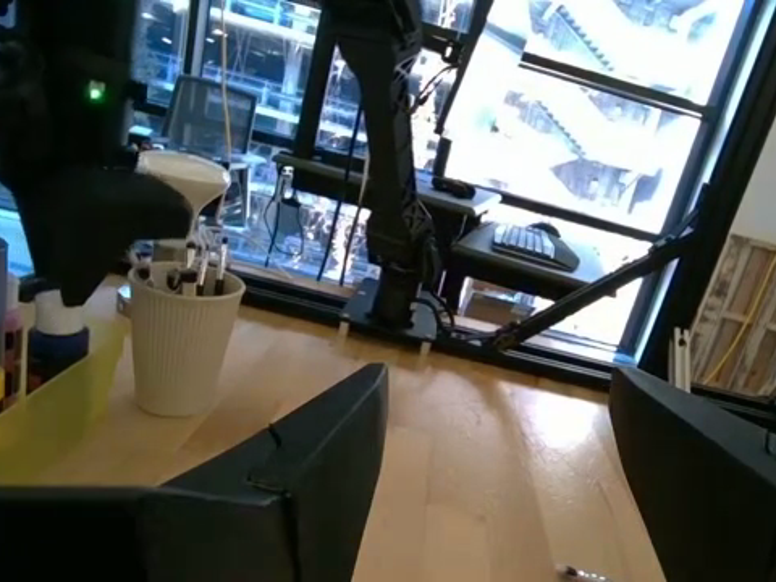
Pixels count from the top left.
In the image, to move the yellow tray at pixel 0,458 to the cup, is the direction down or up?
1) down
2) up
2)
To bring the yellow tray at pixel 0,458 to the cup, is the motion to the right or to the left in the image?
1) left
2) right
2)
